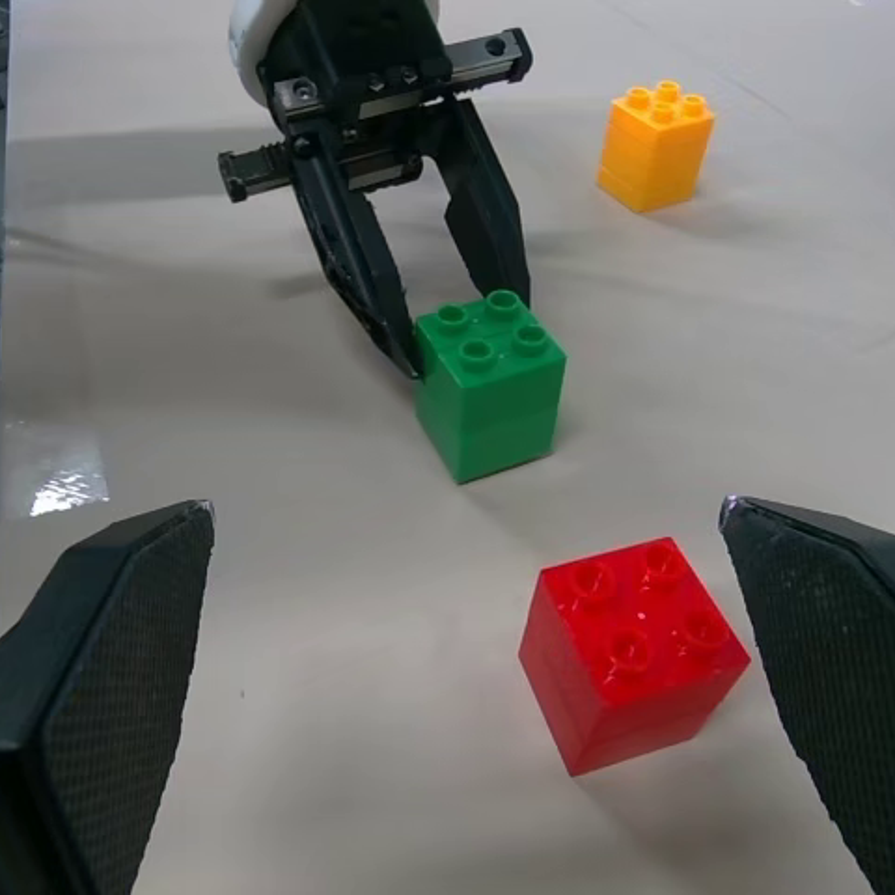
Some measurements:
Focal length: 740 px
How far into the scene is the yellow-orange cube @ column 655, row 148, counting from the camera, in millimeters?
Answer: 284 millimetres.
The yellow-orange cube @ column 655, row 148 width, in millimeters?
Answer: 41 millimetres.
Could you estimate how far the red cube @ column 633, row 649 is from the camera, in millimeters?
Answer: 135 millimetres.
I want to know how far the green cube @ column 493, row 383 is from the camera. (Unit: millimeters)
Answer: 184 millimetres.
